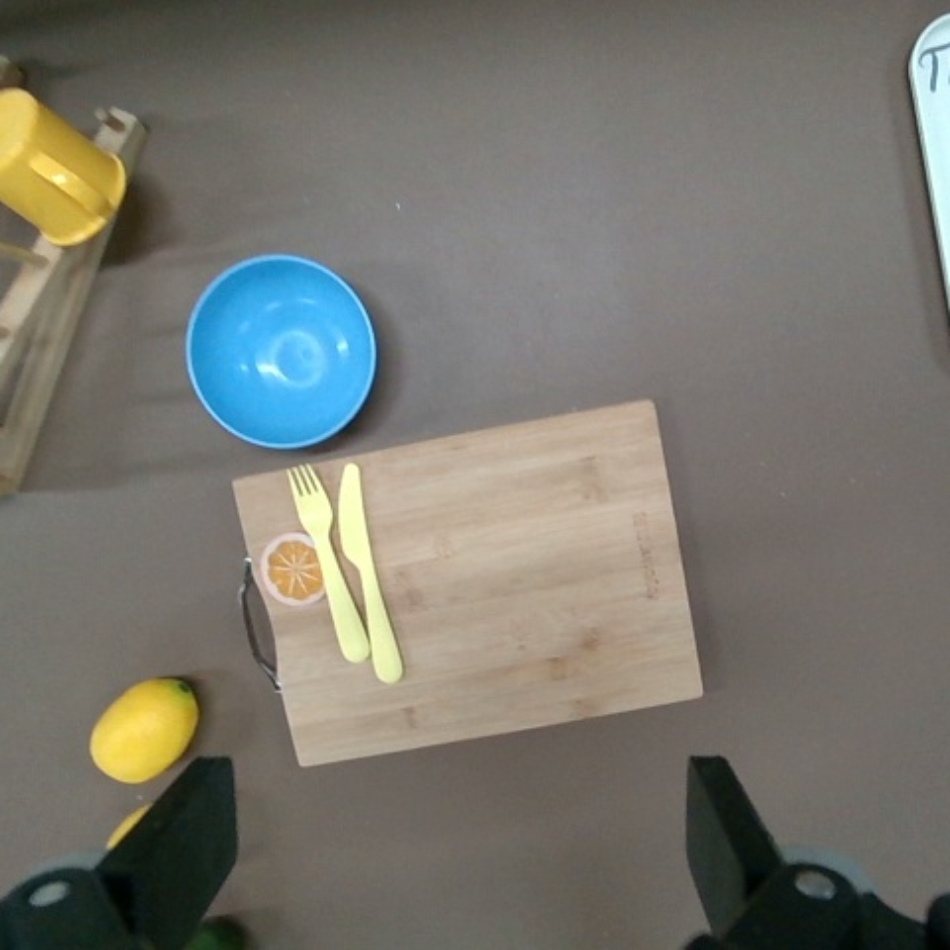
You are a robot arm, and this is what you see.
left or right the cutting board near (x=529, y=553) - right
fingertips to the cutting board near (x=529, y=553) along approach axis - 426 mm
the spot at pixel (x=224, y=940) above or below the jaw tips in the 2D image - below
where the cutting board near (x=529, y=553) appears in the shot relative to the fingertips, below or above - above
